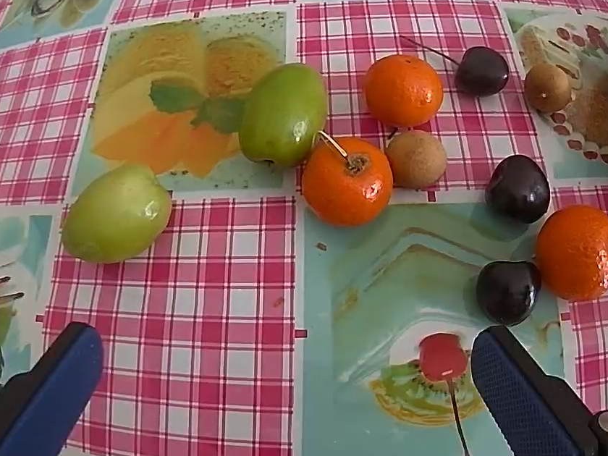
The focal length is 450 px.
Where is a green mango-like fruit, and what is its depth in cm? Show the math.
Location: (285, 108)
Edges: (244, 104), (323, 122)
Size in the image = sqrt((323 - 244)^2 + (122 - 104)^2) = 81 px
Real size: about 3.5 cm
Depth = focal length * real size / size in the image = 450 * 3.5 / 81 = 19.4 cm
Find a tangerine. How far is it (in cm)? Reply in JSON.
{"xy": [579, 246], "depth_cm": 14.4}
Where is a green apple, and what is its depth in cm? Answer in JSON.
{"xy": [121, 213], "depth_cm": 17.4}
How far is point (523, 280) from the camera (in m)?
0.155
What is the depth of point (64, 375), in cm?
8.4
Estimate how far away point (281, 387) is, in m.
0.169
